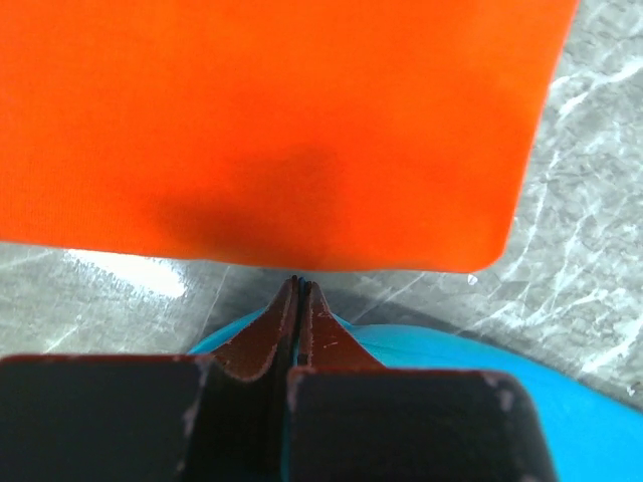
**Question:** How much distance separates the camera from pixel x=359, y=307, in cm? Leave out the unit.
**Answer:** 23.2

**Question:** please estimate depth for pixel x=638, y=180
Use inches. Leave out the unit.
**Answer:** 10.0

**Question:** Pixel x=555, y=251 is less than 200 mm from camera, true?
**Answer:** No.

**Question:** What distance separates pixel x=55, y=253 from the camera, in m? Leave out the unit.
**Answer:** 0.190

